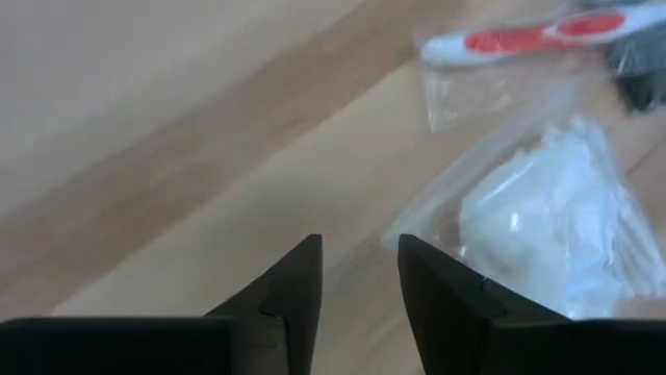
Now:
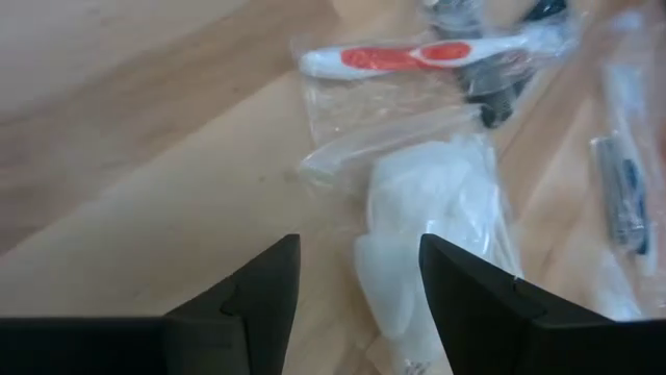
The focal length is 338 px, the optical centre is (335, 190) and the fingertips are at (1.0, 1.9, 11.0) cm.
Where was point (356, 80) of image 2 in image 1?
[480, 65]
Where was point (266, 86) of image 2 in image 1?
[388, 77]
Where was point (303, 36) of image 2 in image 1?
[426, 25]
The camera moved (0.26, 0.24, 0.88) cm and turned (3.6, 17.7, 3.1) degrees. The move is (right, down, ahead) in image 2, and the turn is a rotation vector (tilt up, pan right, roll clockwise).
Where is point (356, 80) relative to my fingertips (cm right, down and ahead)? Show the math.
Match in image 1: (480, 65)
Lens distortion: small, but there's too little parallax to triangulate reliably
Depth: about 14.1 cm
Right of the camera = (x - centre x) * depth / focal length = (356 - 335) * 14.1 / 338 = 0.9 cm
Down from the camera = (y - centre y) * depth / focal length = (80 - 190) * 14.1 / 338 = -4.6 cm
From the fingertips = (right, down, depth) - fingertips = (0.9, -4.6, 14.1) - (1.0, 1.9, 11.0) = (-0.1, -6.5, 3.1) cm
If I closed now, would that point be between the fingertips? no
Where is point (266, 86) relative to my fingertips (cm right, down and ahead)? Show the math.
Match in image 1: (388, 77)
Lens distortion: small
With the camera's turn undone = (388, 77) rotated by (-3.6, -17.7, -3.1) degrees = (277, 100)
Shift in y = 100 - 86 = 14 px
Pixels from centre = 100 - 190 = -90 px
Depth = (focal length * move down - pixels from centre * move ahead) / shift = (338 * 0.24 - (-90) * 0.88) / 14 = (81.12 - (-79.2)) / 14 = 160.32 / 14 = 11.5 cm
Right of the camera = (x - centre x) * depth / focal length = (266 - 335) * 11.5 / 338 = -2.3 cm
Down from the camera = (y - centre y) * depth / focal length = (86 - 190) * 11.5 / 338 = -3.5 cm
From the fingertips = (right, down, depth) - fingertips = (-2.3, -3.5, 11.5) - (1.0, 1.9, 11.0) = (-3.3, -5.4, 0.5) cm
If I closed now, would that point be between the fingertips? no
